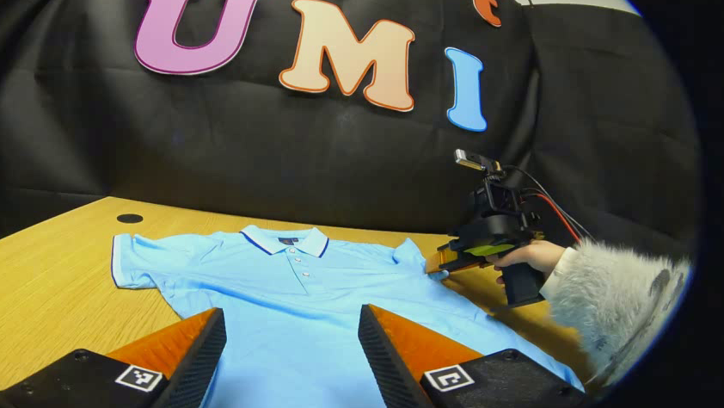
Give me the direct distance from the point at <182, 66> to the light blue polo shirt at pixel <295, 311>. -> 588 mm
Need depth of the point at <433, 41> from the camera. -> 629 mm
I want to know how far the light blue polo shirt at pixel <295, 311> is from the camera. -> 269 mm
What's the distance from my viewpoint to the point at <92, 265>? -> 213 mm
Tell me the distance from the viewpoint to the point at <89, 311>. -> 147 mm
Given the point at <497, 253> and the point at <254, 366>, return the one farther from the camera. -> The point at <497, 253>
